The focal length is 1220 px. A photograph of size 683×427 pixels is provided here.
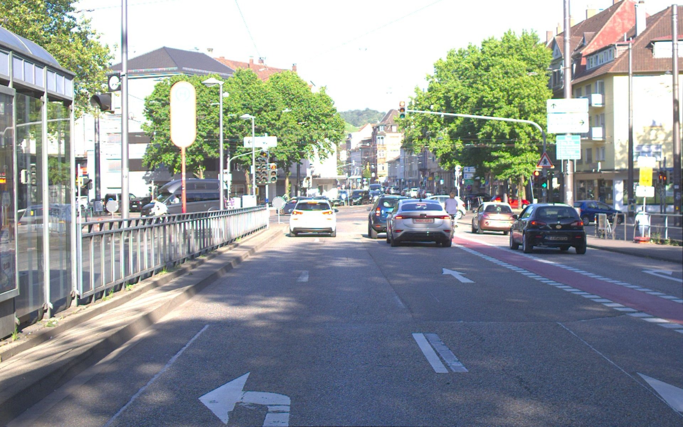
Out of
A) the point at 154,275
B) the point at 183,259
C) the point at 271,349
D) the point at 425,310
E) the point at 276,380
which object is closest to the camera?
the point at 276,380

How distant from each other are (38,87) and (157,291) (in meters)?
6.61

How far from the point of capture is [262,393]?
957 cm

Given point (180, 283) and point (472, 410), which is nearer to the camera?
point (472, 410)

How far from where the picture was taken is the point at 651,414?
8.80 metres

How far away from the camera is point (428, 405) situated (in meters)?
9.08

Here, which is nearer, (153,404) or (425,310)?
(153,404)

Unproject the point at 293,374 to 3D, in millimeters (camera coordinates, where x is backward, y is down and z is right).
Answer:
(-10579, 1423, -395)

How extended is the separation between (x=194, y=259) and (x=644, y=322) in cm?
1083

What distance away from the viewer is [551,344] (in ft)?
42.2

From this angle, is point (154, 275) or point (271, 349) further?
point (154, 275)

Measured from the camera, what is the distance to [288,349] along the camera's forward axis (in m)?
12.4

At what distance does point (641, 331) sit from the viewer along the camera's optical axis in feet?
47.1

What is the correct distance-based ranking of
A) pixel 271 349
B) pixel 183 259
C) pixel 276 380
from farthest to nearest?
pixel 183 259, pixel 271 349, pixel 276 380

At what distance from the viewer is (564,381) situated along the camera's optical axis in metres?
10.3

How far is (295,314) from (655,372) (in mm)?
6207

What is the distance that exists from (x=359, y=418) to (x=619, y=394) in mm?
2314

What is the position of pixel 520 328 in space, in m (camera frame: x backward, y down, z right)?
(-14.62, 1.42, 2.18)

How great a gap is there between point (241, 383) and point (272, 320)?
5.28m

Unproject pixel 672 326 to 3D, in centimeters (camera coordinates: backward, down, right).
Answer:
(-1495, 142, 409)

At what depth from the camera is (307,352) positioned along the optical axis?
478 inches

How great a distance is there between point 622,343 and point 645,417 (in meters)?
4.53

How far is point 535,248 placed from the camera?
1347 inches
